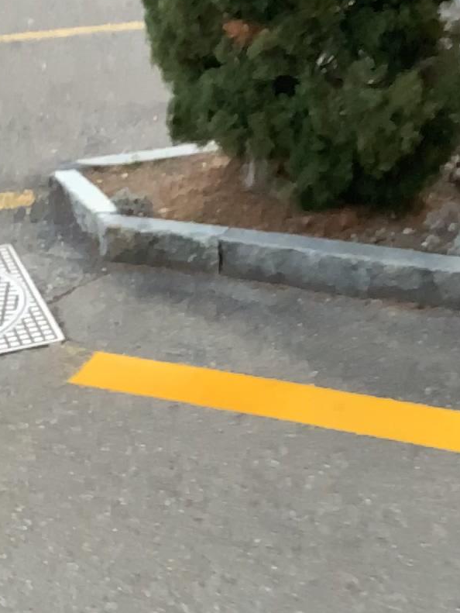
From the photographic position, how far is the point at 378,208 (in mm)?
3540

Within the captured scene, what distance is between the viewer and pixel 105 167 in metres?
3.96

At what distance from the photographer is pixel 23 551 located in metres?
2.34

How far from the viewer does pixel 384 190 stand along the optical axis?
139 inches

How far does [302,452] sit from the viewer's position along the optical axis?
8.49 feet

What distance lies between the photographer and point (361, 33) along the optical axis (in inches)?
127

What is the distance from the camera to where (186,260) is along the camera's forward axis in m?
3.38

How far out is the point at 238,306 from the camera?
3.16m

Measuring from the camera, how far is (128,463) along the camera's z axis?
258 centimetres
